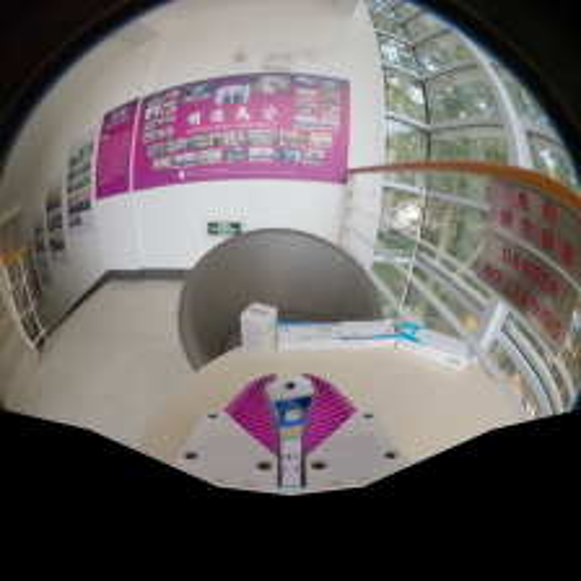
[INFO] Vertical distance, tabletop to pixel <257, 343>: 2.6cm
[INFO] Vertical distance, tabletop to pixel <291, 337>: 1.6cm
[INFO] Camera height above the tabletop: 25.8cm
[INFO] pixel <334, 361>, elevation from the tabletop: 0.0cm
